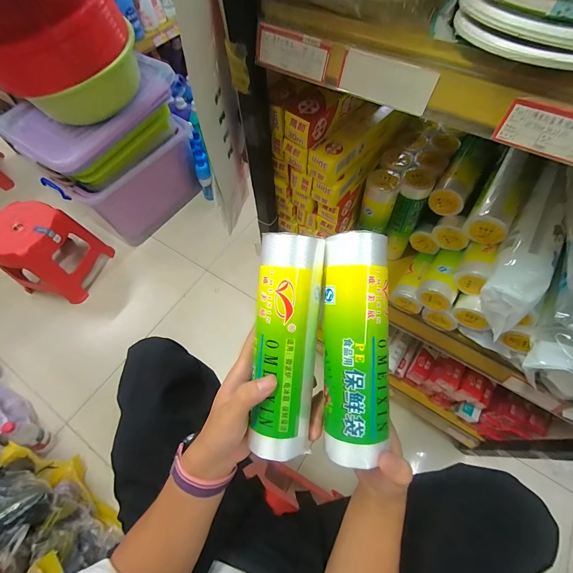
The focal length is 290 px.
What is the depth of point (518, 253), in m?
0.404
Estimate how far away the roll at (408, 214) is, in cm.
57.6
